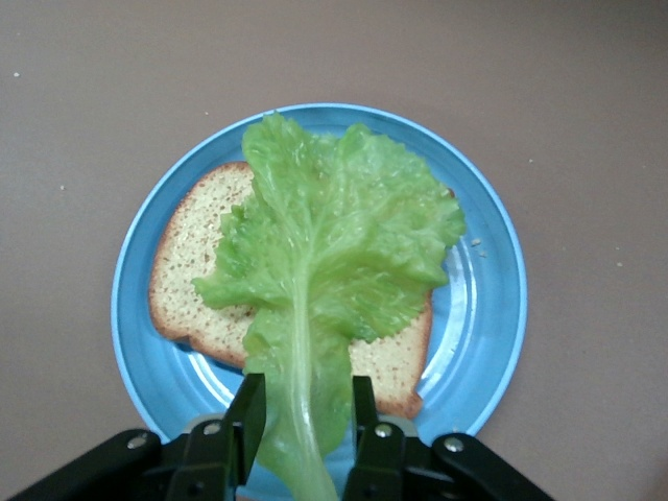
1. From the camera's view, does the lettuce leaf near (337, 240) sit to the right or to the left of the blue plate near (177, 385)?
right
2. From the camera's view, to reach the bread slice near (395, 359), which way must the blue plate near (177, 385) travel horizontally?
right
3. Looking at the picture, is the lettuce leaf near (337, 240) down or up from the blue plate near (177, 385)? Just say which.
up
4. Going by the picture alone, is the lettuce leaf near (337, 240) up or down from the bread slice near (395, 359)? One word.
up
